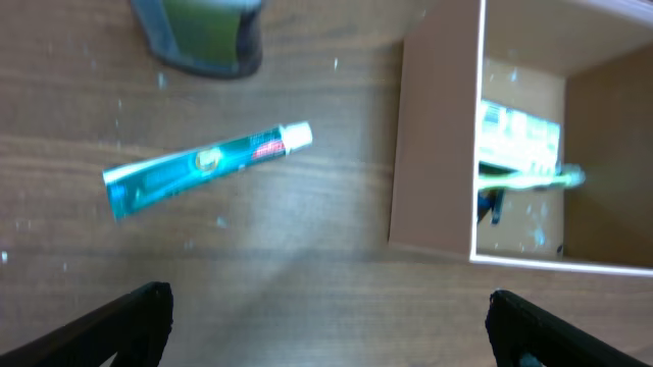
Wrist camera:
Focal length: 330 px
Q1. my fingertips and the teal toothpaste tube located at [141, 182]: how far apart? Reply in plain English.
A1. 0.184 meters away.

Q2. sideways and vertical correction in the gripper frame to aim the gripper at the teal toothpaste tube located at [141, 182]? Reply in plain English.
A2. It's 0.126 meters left and 0.026 meters down in the gripper's frame.

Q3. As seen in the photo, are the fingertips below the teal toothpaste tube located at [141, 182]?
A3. Yes.

